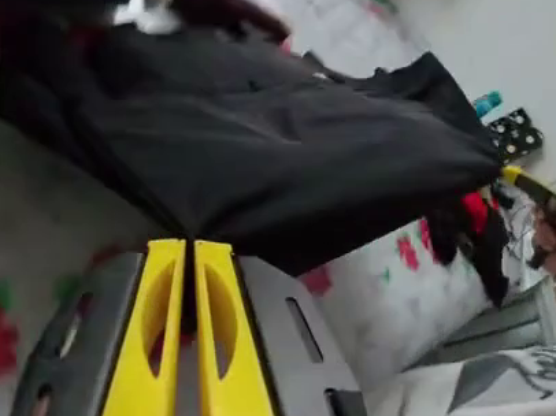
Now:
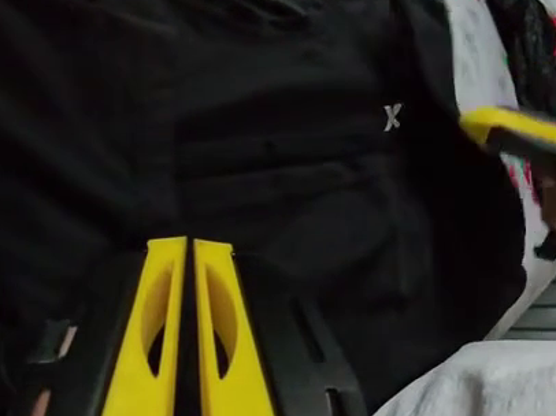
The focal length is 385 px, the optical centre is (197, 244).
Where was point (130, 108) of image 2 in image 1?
[149, 227]
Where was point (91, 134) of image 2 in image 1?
[132, 240]
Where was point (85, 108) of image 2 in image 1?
[129, 228]
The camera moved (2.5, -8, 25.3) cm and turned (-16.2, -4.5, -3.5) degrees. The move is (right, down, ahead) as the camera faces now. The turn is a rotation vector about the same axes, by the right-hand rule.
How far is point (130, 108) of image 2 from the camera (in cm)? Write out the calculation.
Same point in image 1: (149, 227)
Lens distortion: too large to triangulate
Depth ≈ 23.9 cm
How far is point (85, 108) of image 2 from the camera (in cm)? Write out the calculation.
Same point in image 1: (129, 228)
Lens distortion: too large to triangulate
Depth ≈ 22.4 cm
